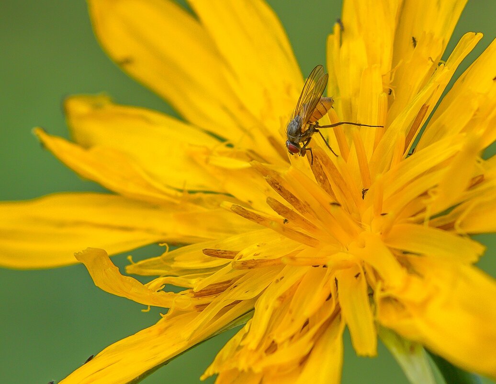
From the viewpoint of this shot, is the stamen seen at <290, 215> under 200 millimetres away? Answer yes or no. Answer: yes
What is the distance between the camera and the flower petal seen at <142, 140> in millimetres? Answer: 82 millimetres
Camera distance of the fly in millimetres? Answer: 70 millimetres
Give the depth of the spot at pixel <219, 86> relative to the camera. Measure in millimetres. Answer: 82 millimetres
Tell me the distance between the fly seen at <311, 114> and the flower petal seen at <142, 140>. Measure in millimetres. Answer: 19 millimetres
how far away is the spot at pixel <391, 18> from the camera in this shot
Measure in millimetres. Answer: 71 millimetres
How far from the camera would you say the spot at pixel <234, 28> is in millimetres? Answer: 80 millimetres
